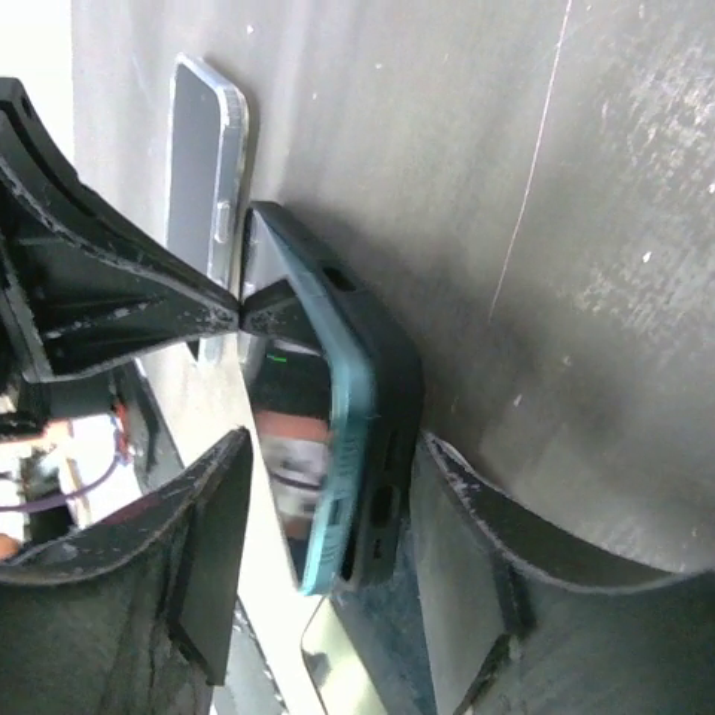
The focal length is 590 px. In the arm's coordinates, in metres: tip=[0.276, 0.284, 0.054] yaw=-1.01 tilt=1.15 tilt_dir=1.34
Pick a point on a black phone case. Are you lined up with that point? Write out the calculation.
Black phone case: pixel (386, 343)
Spot straight below the gripper: (447, 420)
Error right in the picture ≈ 0.014 m, after correcting for the viewing angle (in raw pixels, the point is left of the landing spot)
Error up in the picture ≈ 0.026 m
Picture right, in the arm's axes = (cos(yaw), sin(yaw)) = (cos(-1.01), sin(-1.01)) = (0.532, -0.847)
Picture up, in the arm's axes = (-sin(yaw), cos(yaw)) = (0.847, 0.532)
Move = error right * picture right + error up * picture up = 0.014 * (0.532, -0.847) + 0.026 * (0.847, 0.532) = (0.029, 0.002) m
New position = tip + move = (0.276, 0.284) + (0.029, 0.002) = (0.305, 0.286) m
Distance to move = sqrt(0.029^2 + 0.002^2) = 0.029 m
Lined up (within 0.02 m)? 0.029 >= 0.02, so no
